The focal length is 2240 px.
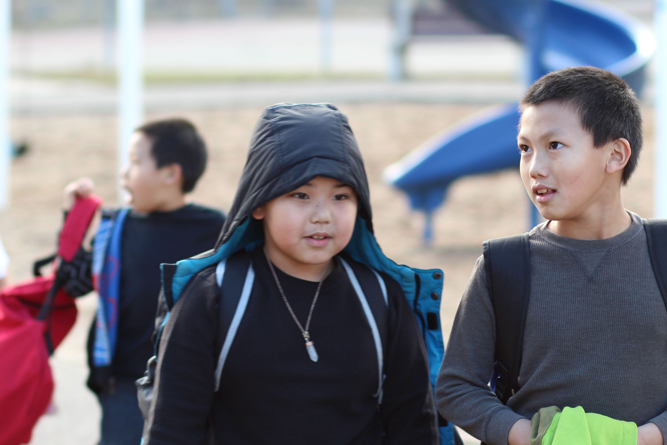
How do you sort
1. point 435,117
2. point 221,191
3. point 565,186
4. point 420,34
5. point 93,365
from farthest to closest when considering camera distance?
point 420,34 → point 435,117 → point 221,191 → point 93,365 → point 565,186

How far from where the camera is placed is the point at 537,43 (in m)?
22.0

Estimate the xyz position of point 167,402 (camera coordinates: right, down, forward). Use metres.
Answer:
(-0.35, 0.38, 4.74)

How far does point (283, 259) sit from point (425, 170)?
54.4 feet

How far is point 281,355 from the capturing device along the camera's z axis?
4.78 meters

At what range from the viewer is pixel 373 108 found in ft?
117

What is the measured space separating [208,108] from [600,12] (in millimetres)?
11653

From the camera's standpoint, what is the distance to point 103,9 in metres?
66.1

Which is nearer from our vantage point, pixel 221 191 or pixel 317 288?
pixel 317 288

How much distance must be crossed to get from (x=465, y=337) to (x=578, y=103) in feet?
1.81

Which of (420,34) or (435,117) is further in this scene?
(420,34)

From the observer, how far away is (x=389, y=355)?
4985 mm

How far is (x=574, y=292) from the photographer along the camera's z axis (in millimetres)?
4638

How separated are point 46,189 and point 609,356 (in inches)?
895

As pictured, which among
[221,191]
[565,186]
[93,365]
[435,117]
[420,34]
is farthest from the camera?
[420,34]

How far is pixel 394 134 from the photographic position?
32361 mm

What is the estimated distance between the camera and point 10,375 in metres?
7.01

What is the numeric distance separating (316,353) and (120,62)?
15.6m

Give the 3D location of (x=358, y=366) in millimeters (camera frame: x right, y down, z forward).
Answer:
(55, 312, 4855)

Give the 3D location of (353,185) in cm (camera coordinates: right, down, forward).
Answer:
(4, -8, 483)

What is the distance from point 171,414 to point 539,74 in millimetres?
17066

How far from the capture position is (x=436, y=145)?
858 inches
